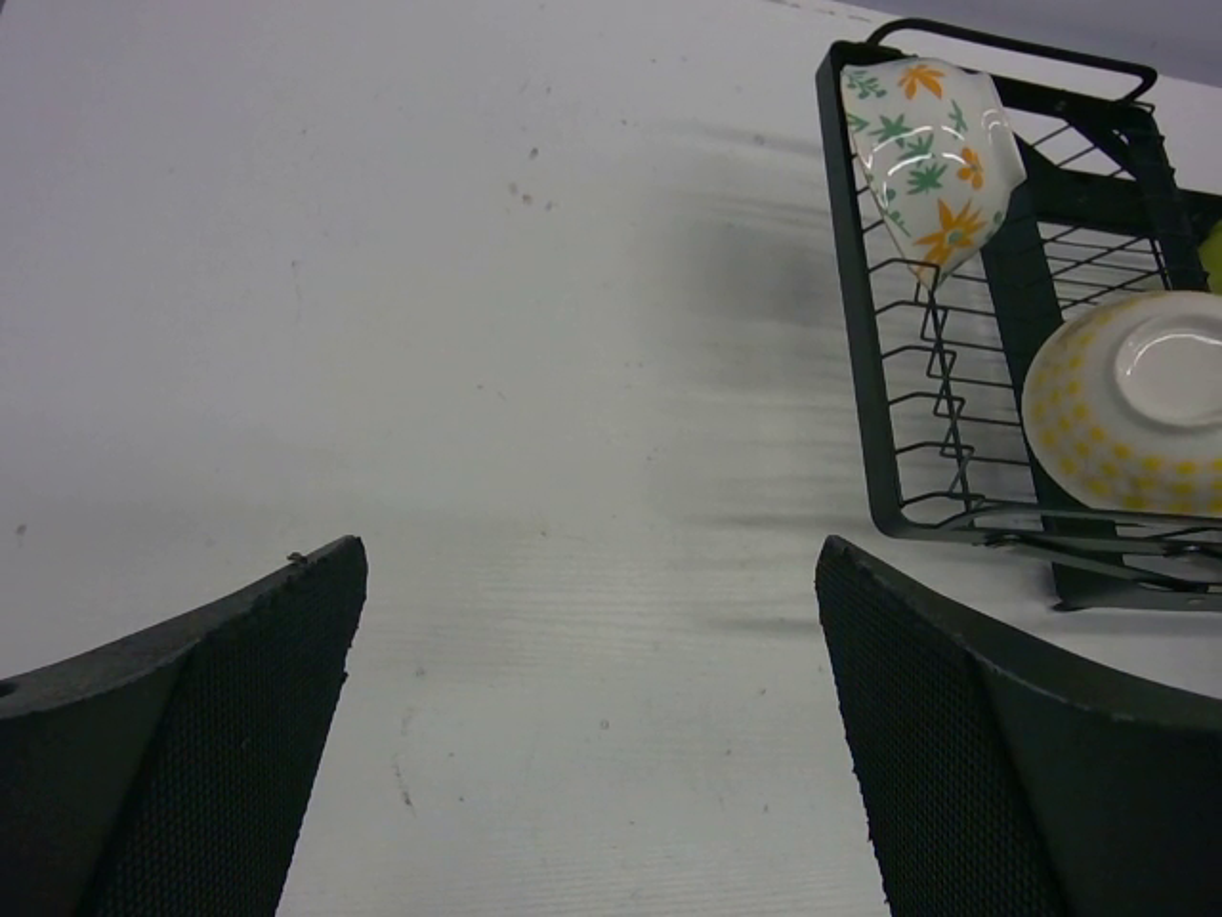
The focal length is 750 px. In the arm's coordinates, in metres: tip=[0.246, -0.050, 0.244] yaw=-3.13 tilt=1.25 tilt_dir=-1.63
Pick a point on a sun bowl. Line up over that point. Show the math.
Sun bowl: pixel (1137, 402)
Where the gripper would land: (494, 702)
Error right in the picture: about 0.263 m
Error up in the picture: about 0.117 m
Picture right, in the arm's axes = (cos(yaw), sin(yaw)) = (cos(-3.13), sin(-3.13)) = (-1.000, -0.012)
Picture up, in the arm's axes = (-sin(yaw), cos(yaw)) = (0.012, -1.000)
Move = error right * picture right + error up * picture up = 0.263 * (-1.000, -0.012) + 0.117 * (0.012, -1.000) = (-0.262, -0.120) m
Goal = tip + move = (0.246, -0.050) + (-0.262, -0.120) = (-0.016, -0.170) m
Distance to move = sqrt((-0.262)^2 + (-0.120)^2) = 0.288 m
Already lined up (within 0.02 m)? 0.288 >= 0.02, so no
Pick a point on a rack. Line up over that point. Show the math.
Rack: pixel (884, 402)
Where the gripper would land: (494, 702)
Error right in the picture: about 0.148 m
Error up in the picture: about 0.113 m
Picture right, in the arm's axes = (cos(yaw), sin(yaw)) = (cos(-3.13), sin(-3.13)) = (-1.000, -0.012)
Picture up, in the arm's axes = (-sin(yaw), cos(yaw)) = (0.012, -1.000)
Move = error right * picture right + error up * picture up = 0.148 * (-1.000, -0.012) + 0.113 * (0.012, -1.000) = (-0.147, -0.115) m
Goal = tip + move = (0.246, -0.050) + (-0.147, -0.115) = (0.099, -0.165) m
Distance to move = sqrt((-0.147)^2 + (-0.115)^2) = 0.187 m
Already lined up (within 0.02 m)? 0.187 >= 0.02, so no
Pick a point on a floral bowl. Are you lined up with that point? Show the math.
Floral bowl: pixel (932, 163)
Where the gripper would land: (494, 702)
Error right in the picture: about 0.165 m
Error up in the picture: about 0.214 m
Picture right, in the arm's axes = (cos(yaw), sin(yaw)) = (cos(-3.13), sin(-3.13)) = (-1.000, -0.012)
Picture up, in the arm's axes = (-sin(yaw), cos(yaw)) = (0.012, -1.000)
Move = error right * picture right + error up * picture up = 0.165 * (-1.000, -0.012) + 0.214 * (0.012, -1.000) = (-0.162, -0.216) m
Goal = tip + move = (0.246, -0.050) + (-0.162, -0.216) = (0.084, -0.266) m
Distance to move = sqrt((-0.162)^2 + (-0.216)^2) = 0.270 m
Lined up (within 0.02 m)? 0.270 >= 0.02, so no
